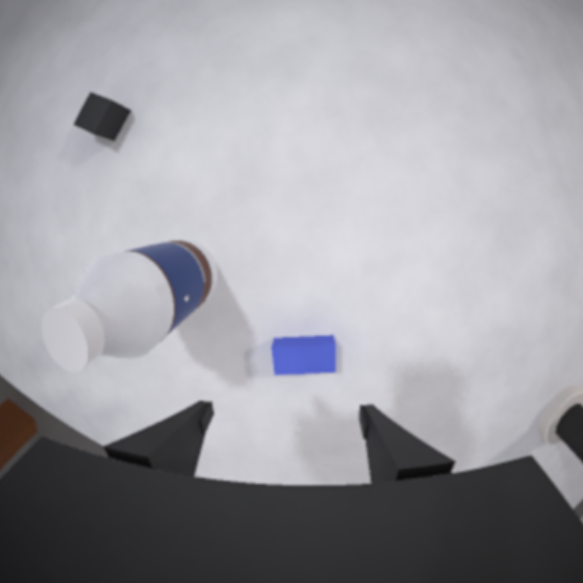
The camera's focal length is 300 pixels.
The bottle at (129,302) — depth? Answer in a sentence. The camera sees the bottle at (129,302) at a depth of 0.128 meters.
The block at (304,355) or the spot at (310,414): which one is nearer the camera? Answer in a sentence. Of the two, the block at (304,355) and the spot at (310,414), the one nearest the camera is the block at (304,355).
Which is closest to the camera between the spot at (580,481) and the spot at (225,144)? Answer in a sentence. Of the spot at (580,481) and the spot at (225,144), the one in front from the camera's view is the spot at (225,144).
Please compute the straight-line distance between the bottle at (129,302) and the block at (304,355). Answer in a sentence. The bottle at (129,302) and the block at (304,355) sit about 0.146 meters from each other.
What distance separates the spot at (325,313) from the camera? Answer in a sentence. In camera coordinates, the spot at (325,313) has a depth of 0.247 meters.
